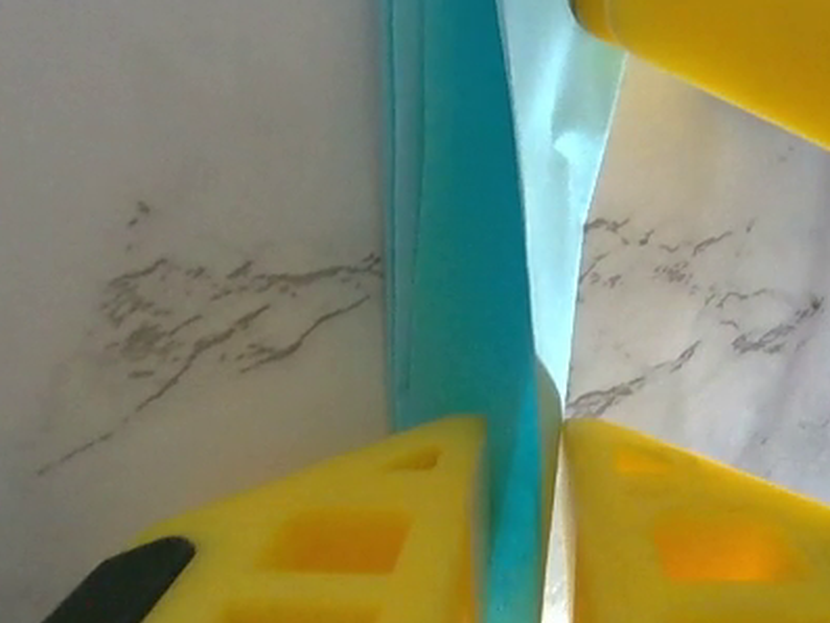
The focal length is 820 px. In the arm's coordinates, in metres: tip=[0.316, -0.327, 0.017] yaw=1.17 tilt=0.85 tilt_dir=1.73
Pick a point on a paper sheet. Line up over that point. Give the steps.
Paper sheet: at (469, 231)
Spot straight below the gripper: (504, 451)
Gap right in the picture ≈ -0.005 m
Gap up in the picture ≈ 0.026 m
Picture right, in the arm's axes = (cos(yaw), sin(yaw)) = (cos(1.17), sin(1.17)) = (0.390, 0.921)
Picture up, in the arm's axes = (-sin(yaw), cos(yaw)) = (-0.921, 0.390)
Move = gap right * picture right + gap up * picture up = -0.005 * (0.390, 0.921) + 0.026 * (-0.921, 0.390) = (-0.026, 0.006) m
Goal = tip + move = (0.316, -0.327) + (-0.026, 0.006) = (0.290, -0.321) m
Distance to move = sqrt((-0.026)^2 + 0.006^2) = 0.027 m
Lined up already (within 0.02 m)? 0.027 >= 0.02, so no
